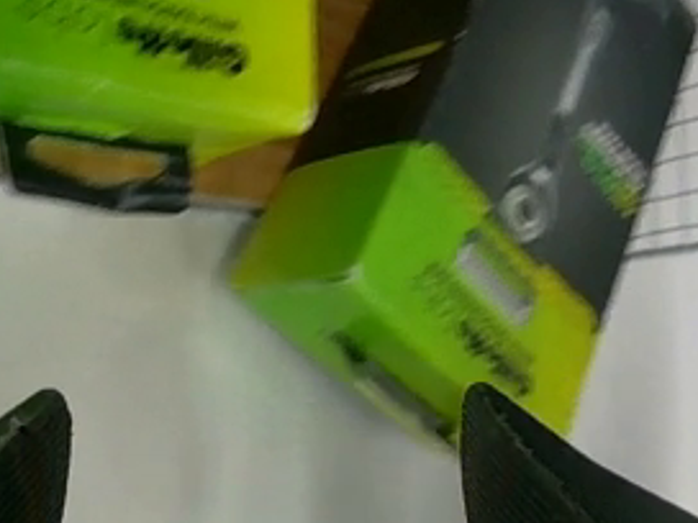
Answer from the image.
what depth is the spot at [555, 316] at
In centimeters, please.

30.5 cm

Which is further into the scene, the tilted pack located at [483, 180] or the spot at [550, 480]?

The tilted pack located at [483, 180]

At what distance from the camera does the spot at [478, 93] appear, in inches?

11.3 in

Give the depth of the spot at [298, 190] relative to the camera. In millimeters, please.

295 mm

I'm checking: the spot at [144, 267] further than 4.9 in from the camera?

Yes

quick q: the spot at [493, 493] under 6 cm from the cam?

No

